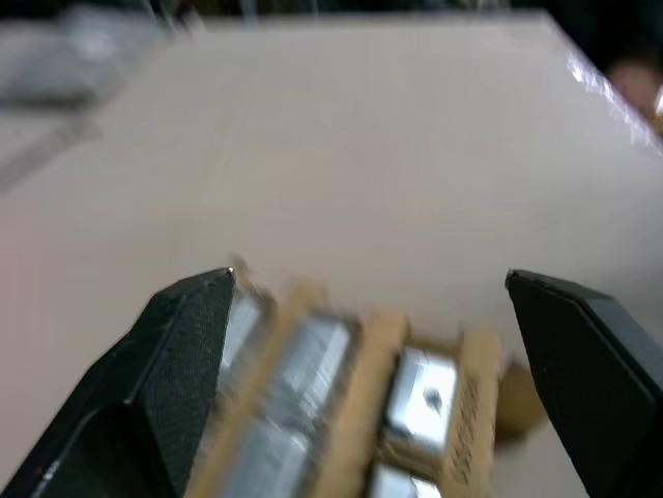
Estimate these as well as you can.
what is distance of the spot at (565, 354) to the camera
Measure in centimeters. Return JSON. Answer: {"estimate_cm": 7.5}
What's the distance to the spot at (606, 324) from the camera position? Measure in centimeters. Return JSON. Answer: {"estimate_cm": 6.7}
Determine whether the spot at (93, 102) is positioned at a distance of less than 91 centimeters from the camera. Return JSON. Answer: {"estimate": true}
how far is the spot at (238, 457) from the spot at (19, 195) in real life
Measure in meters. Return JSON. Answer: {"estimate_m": 0.298}
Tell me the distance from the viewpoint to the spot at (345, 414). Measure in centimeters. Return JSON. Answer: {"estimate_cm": 15.7}
